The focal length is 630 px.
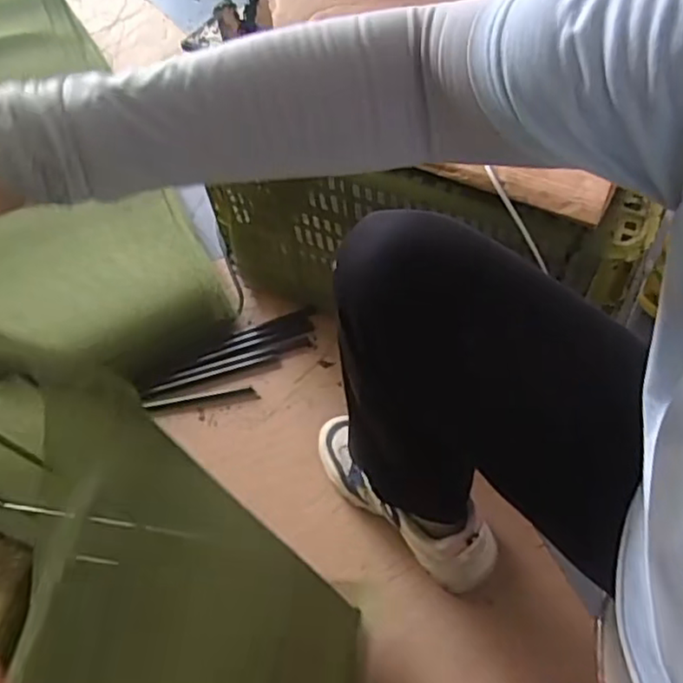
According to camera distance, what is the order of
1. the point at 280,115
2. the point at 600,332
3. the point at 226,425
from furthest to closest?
the point at 226,425
the point at 600,332
the point at 280,115

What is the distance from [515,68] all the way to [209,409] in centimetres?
74.7

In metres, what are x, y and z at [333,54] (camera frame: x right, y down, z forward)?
(-0.004, -0.140, 0.289)

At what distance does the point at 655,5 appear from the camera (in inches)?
8.08

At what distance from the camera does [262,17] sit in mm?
727

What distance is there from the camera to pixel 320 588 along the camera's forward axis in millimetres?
756

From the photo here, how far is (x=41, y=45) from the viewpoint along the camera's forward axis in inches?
47.57

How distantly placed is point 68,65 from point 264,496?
92.9 centimetres

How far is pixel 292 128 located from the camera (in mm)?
310

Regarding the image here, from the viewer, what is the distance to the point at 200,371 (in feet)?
3.10

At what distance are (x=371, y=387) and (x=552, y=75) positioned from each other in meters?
0.35

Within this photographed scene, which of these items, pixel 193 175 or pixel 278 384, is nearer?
pixel 193 175

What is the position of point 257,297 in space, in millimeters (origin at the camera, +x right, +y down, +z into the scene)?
(-124, -74, 963)

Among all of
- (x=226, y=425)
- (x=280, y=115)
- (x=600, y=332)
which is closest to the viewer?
(x=280, y=115)

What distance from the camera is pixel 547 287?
494 mm

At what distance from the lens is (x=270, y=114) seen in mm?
302

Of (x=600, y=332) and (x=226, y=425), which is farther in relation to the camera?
(x=226, y=425)

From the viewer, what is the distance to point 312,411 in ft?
2.93

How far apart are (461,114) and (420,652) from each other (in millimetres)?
638

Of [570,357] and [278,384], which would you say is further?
[278,384]

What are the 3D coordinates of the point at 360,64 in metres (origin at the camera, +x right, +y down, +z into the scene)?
(0.010, -0.136, 0.291)

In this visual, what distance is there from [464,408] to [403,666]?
1.120 ft

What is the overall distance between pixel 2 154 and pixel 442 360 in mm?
369
